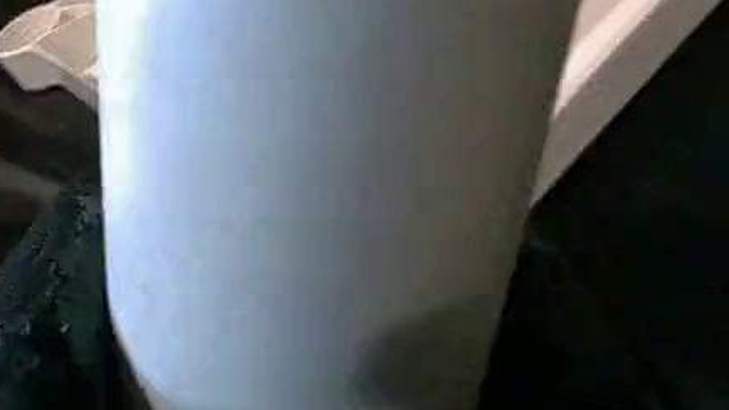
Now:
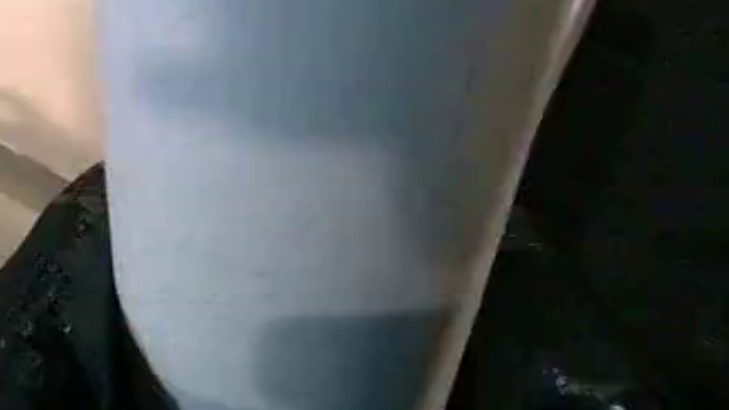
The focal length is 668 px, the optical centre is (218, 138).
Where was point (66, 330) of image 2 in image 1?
on the gripper
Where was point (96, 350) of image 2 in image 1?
on the gripper
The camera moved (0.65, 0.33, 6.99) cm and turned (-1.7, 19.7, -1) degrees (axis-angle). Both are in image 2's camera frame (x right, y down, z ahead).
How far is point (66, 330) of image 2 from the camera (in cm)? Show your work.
Same point in image 1: it moves with the camera, so can't triangulate
Depth ≈ 6.4 cm
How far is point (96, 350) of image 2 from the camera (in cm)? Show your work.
Same point in image 1: it moves with the camera, so can't triangulate
Depth ≈ 6.7 cm
